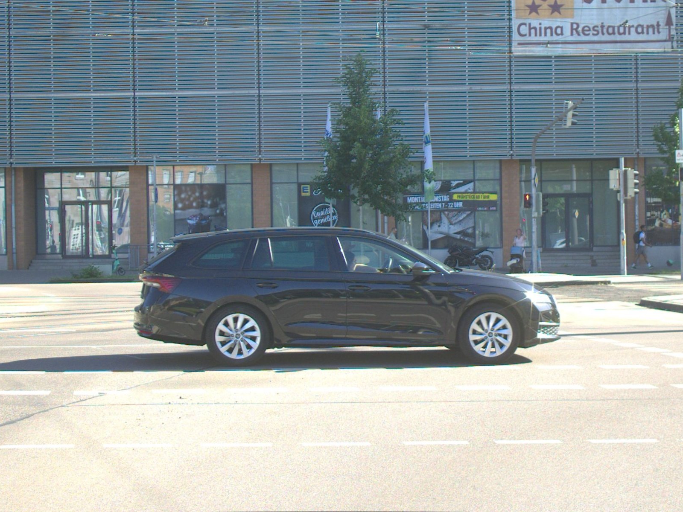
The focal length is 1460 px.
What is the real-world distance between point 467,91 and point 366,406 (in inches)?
2003

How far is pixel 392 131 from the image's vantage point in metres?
54.0

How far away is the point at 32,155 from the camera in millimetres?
62934

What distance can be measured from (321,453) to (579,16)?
54.2 meters

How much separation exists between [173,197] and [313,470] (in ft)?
155

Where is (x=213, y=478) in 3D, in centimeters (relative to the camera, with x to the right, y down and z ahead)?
(-79, 136, 902)

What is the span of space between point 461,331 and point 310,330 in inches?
63.9

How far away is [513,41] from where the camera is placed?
62.2 meters

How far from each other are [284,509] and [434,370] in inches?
285

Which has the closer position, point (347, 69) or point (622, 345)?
point (622, 345)

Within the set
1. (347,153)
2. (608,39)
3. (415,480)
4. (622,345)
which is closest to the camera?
(415,480)

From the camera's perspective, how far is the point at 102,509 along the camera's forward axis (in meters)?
7.89

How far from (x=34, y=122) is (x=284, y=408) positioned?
52729 mm

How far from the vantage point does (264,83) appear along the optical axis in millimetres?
62533

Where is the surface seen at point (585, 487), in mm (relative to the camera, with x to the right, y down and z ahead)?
(1477, 1393, 8856)

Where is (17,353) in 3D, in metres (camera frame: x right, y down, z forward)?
(-3.78, 1.14, 17.06)

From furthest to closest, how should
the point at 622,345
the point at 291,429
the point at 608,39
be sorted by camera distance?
the point at 608,39 → the point at 622,345 → the point at 291,429

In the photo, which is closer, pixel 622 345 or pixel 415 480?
pixel 415 480

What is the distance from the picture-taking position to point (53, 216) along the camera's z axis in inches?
2581

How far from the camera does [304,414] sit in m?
11.9

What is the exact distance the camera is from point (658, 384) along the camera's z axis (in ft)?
46.1

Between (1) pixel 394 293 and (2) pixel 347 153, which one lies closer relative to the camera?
(1) pixel 394 293

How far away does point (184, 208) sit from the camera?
208 feet
